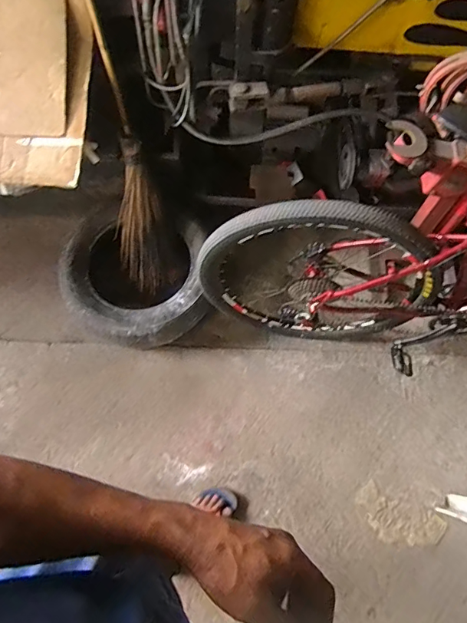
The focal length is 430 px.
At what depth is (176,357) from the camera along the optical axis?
146.3cm

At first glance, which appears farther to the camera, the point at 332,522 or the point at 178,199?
the point at 178,199

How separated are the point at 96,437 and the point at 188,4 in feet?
4.03

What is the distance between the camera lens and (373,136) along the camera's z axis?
57.27 inches

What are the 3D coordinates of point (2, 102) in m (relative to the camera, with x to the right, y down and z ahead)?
(-0.605, -0.549, 1.077)

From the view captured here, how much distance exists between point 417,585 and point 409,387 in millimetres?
528

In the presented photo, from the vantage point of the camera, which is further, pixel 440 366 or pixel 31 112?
pixel 440 366

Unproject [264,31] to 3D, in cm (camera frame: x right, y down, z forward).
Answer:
(7.4, -67.2, 96.0)

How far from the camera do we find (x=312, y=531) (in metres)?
1.30

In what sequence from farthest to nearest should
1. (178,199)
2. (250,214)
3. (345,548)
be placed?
(178,199)
(345,548)
(250,214)

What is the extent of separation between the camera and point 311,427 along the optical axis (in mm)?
1398

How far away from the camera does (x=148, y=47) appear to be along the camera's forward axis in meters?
1.10

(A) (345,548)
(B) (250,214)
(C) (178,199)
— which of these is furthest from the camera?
(C) (178,199)

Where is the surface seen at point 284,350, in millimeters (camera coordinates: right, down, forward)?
(172, 122, 1487)

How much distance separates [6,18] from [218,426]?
128.4 centimetres

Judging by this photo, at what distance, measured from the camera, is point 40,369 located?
4.635ft

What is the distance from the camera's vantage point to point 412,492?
1339 millimetres

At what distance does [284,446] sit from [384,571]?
0.41 meters

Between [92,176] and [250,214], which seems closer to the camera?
[250,214]

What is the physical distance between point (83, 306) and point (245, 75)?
0.85m

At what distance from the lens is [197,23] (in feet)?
3.25

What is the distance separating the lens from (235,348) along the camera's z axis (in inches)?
58.05

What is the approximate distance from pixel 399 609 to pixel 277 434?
0.53m
